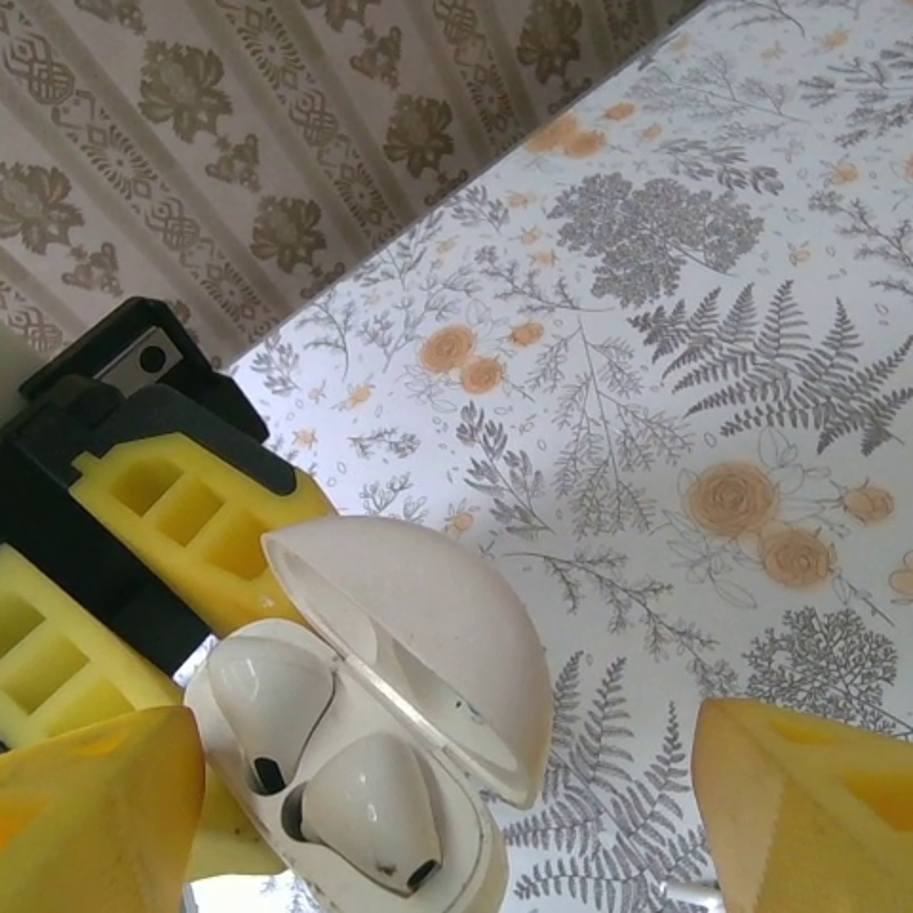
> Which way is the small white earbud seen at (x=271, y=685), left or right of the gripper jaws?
left
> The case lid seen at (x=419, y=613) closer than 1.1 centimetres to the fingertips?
No
